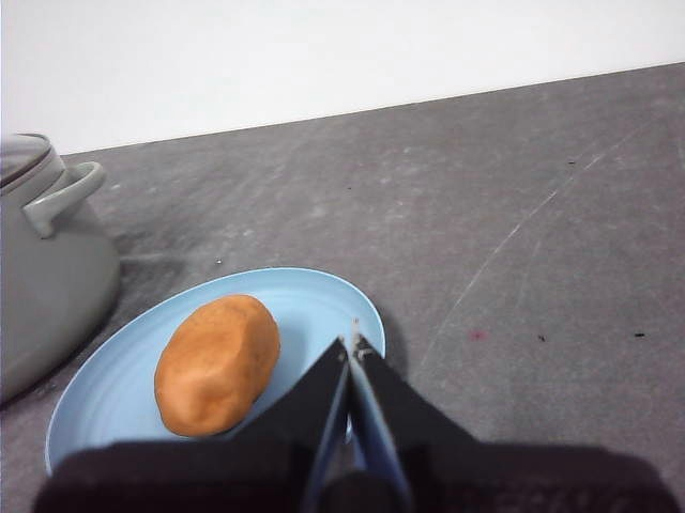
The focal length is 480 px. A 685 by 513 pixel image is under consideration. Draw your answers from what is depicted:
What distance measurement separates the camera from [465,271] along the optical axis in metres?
0.36

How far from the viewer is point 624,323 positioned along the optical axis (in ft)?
0.94

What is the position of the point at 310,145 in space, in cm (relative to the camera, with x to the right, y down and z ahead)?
(-5.6, -15.3, 67.6)

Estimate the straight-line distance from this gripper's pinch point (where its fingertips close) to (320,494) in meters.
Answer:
0.05

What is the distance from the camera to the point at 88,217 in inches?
14.58

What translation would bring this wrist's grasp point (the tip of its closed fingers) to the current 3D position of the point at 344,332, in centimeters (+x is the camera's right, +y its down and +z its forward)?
(-0.4, 2.6, 18.6)

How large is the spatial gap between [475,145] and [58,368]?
0.46 meters

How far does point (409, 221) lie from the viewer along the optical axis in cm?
43.9

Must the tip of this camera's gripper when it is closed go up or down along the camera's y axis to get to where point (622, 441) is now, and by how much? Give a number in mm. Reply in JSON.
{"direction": "down", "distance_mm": 62}

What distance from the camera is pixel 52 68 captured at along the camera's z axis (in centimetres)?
82.8

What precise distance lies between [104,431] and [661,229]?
1.306 ft

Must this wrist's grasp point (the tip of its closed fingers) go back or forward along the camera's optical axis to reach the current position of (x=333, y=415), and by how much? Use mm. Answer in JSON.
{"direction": "back", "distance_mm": 41}

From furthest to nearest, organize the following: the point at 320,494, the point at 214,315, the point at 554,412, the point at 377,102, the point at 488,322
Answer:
the point at 377,102 > the point at 488,322 > the point at 214,315 > the point at 554,412 > the point at 320,494

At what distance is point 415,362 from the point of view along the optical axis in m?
0.29

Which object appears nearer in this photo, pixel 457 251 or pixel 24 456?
pixel 24 456

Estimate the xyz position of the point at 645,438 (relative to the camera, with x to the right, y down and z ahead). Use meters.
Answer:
(0.137, 0.086, 0.225)

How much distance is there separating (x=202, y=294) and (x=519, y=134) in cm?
39.8

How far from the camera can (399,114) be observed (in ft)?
2.34

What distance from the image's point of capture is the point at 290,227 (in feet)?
1.58

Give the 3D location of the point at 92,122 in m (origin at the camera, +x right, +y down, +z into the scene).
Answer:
(-0.466, -0.240, 0.876)

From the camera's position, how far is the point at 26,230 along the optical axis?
31.3 cm

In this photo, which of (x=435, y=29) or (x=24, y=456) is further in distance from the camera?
(x=435, y=29)

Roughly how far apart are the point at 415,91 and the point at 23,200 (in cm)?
57.5

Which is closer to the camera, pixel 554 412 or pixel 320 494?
pixel 320 494

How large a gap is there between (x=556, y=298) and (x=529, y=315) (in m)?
0.02

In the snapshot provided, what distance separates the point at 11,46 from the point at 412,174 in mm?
757

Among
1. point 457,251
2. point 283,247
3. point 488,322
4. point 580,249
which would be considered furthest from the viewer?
point 283,247
